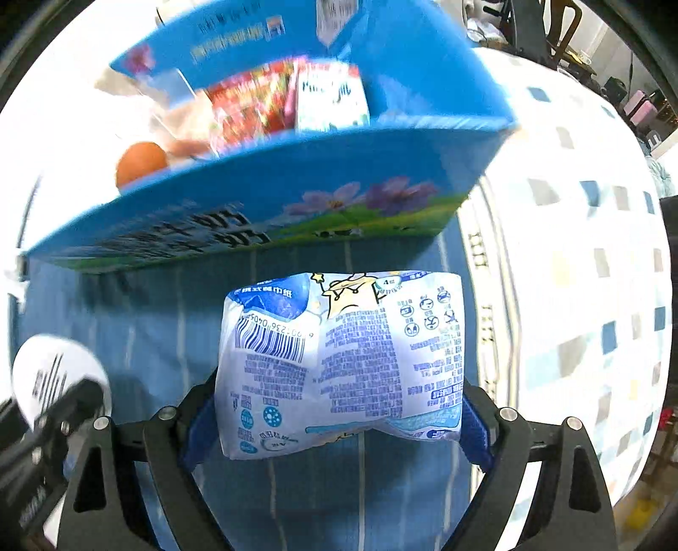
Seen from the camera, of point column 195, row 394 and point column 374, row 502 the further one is point column 374, row 502.
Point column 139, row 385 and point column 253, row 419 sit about 4.7 inches from each other.
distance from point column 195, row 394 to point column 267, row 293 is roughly 1.8 inches
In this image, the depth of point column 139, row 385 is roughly 4.9 inches.
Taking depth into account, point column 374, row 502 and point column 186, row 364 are 5.4 inches apart.
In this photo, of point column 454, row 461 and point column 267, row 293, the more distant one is point column 454, row 461.
